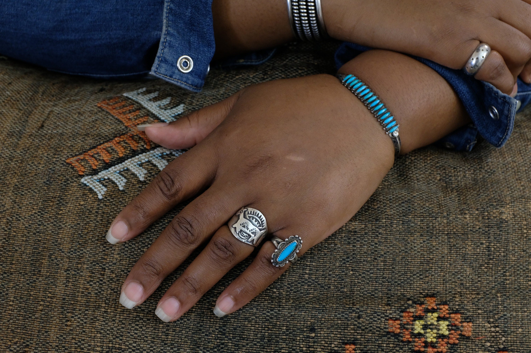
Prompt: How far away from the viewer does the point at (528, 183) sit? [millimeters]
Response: 360

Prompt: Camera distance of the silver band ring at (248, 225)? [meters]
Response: 0.313

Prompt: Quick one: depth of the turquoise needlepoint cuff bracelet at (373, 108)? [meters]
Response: 0.348

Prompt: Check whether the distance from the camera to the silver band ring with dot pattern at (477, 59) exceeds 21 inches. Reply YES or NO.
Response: NO.

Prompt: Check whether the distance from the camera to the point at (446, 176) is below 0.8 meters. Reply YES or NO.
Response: YES.

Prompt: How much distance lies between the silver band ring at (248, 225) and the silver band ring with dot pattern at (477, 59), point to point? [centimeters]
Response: 17.1

